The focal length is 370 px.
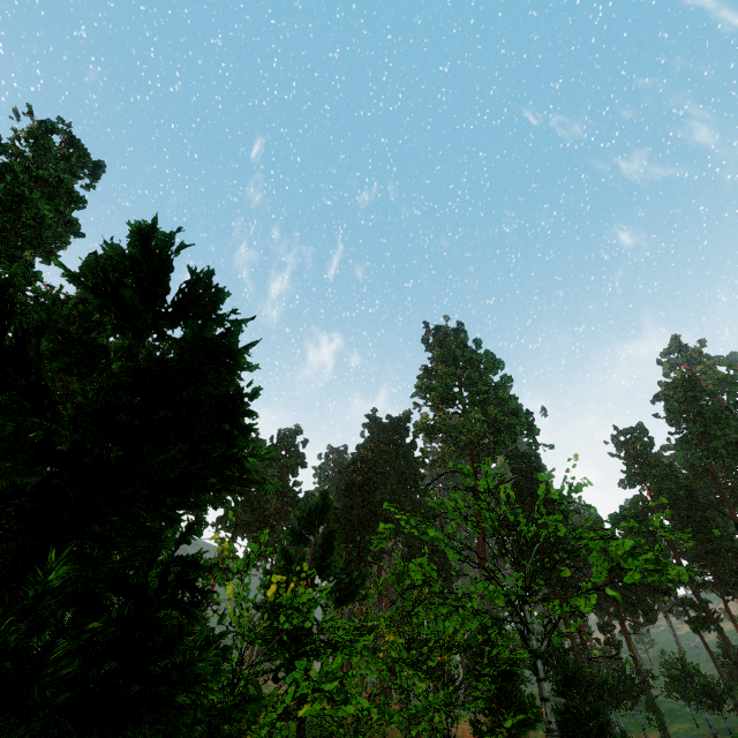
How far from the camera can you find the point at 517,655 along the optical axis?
1324 centimetres

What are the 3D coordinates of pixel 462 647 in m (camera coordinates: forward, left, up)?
(14.19, -3.61, -10.71)

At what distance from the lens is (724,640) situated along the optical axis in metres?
43.7

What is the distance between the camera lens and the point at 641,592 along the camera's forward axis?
52.3m

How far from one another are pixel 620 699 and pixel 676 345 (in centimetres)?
6170

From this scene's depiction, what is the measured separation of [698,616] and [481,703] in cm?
5464

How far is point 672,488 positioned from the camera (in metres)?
51.2

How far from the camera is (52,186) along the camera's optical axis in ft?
94.2

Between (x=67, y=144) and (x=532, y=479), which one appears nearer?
(x=67, y=144)

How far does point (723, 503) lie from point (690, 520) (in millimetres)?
15600

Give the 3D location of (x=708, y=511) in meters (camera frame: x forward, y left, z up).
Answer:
(53.94, -49.64, -20.82)

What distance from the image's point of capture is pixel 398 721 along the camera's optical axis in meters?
12.0

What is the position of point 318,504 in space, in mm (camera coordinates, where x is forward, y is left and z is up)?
(22281, 3029, -8181)

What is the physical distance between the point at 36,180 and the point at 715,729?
85785 millimetres

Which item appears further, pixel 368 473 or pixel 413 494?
pixel 413 494

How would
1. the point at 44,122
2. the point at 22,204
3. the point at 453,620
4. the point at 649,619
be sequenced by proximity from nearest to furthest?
1. the point at 453,620
2. the point at 22,204
3. the point at 44,122
4. the point at 649,619

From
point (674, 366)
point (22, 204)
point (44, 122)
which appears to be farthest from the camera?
point (674, 366)

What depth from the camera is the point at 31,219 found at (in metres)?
24.8

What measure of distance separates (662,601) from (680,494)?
17.1 m

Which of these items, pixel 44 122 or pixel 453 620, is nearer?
pixel 453 620

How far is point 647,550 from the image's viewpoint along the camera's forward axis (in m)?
12.7

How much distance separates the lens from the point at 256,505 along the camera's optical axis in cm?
4391

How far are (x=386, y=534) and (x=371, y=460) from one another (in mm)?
29751
